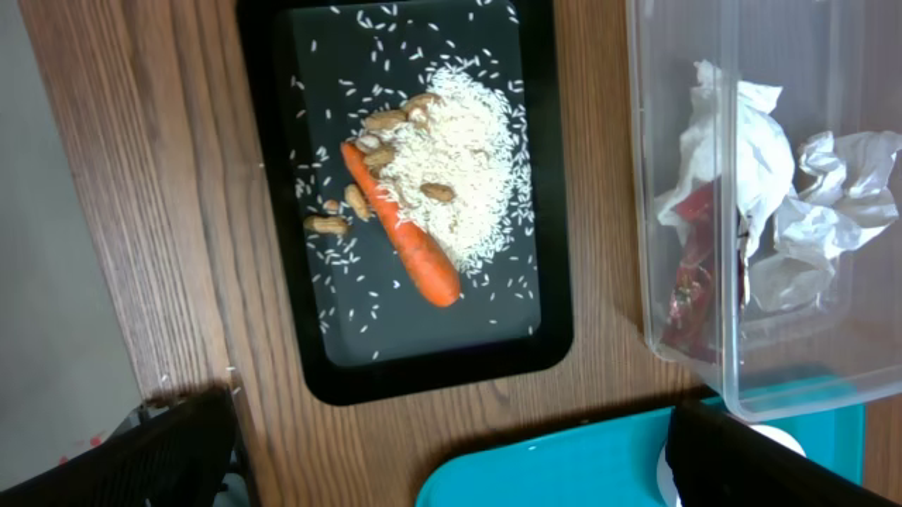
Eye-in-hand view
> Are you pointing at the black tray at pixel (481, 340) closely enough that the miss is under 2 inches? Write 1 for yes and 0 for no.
0
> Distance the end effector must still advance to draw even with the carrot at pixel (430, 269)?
8.0 inches.
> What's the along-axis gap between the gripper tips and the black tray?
8.5 inches.
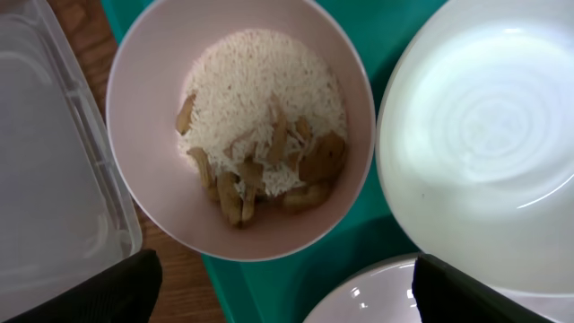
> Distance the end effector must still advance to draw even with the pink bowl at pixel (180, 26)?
3.0 inches.
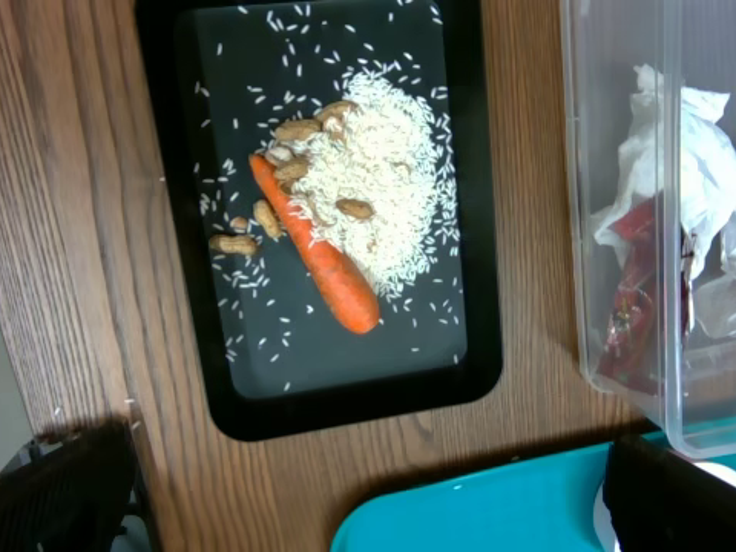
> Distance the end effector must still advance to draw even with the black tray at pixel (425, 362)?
8.6 inches.
